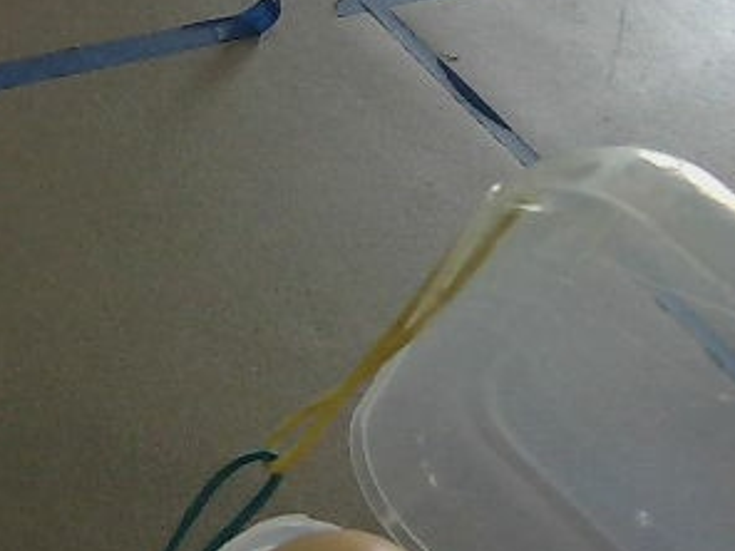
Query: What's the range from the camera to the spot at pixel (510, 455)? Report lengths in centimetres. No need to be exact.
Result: around 31 centimetres
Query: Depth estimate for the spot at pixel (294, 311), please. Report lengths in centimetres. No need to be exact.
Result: around 31 centimetres
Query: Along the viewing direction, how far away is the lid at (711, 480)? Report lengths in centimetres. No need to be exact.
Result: around 33 centimetres
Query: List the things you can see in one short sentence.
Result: There is a translucent plastic lid or container, a yellow band, a green band, strips of blue tape, a grey-brown surface, and a partly visible tan rounded object with a whitish edge.
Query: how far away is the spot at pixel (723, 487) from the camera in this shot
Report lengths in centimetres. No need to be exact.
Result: around 33 centimetres
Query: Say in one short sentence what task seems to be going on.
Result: A yellow rubber band, looped with a green one, seems to be getting stretched over or pulled off a clear plastic lid or container.
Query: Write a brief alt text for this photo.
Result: Yellow and green bands linked beside clear plastic
